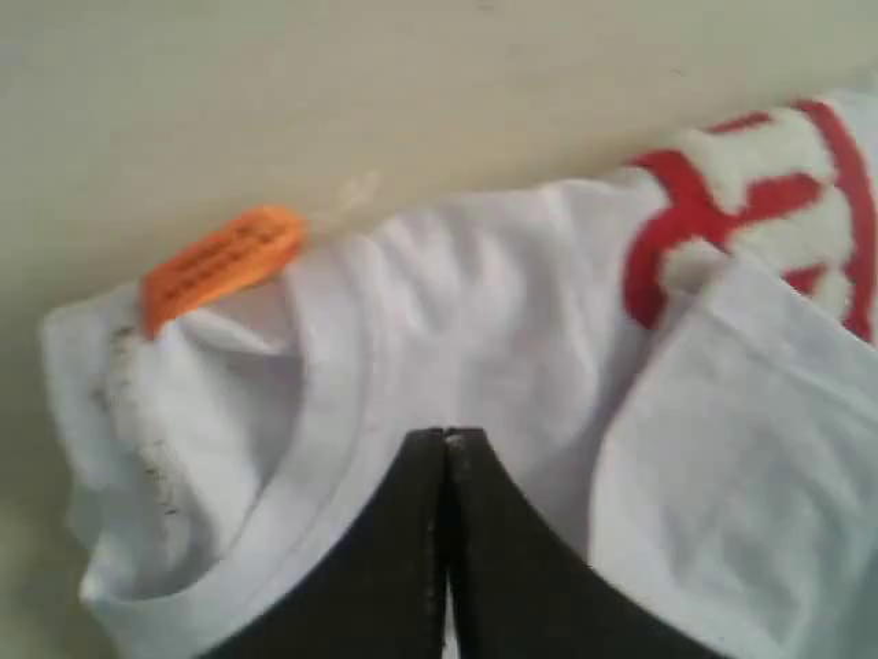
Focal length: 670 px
(1) Is the small orange neck tag sitting left or right of the fingertips?
Solution: left
(2) How far in front of the end effector tip, along its axis, is the small orange neck tag (cm)? Leave out the unit.
Solution: 7.2
